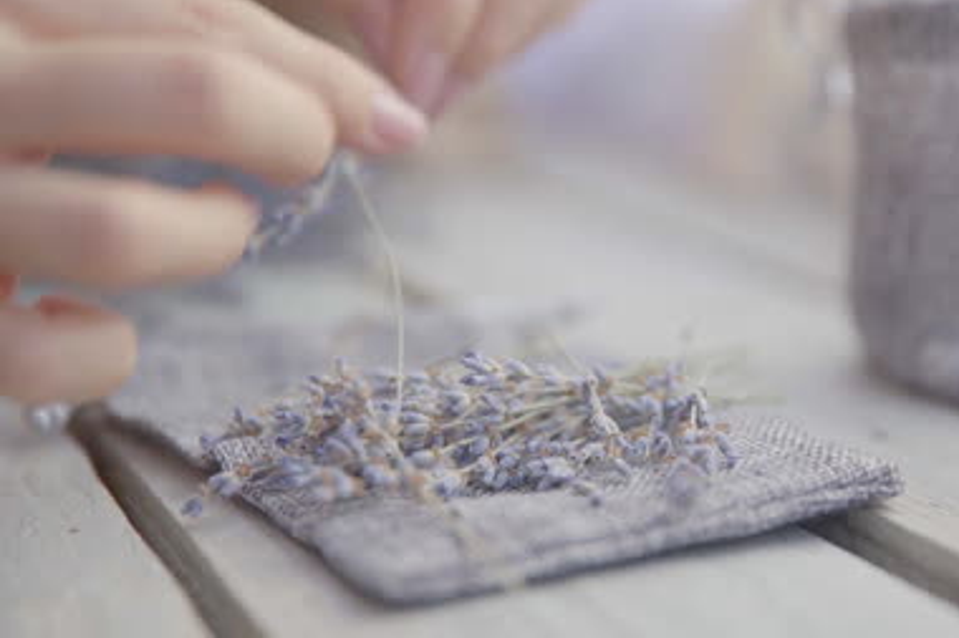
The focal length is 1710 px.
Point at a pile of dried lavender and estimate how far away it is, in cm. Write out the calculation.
Pixel: (478, 429)
Endpoints: (205, 445), (720, 424)
Span in the image = sqrt((720 - 205)**2 + (445 - 424)**2) = 515 px
Actual span ~ 7.5 cm
Distance = focal length * actual span / span in the image = 1710 * 7.5 / 515 = 24.9 cm
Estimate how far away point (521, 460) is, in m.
0.247
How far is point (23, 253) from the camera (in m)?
0.221
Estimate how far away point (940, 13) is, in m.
0.304
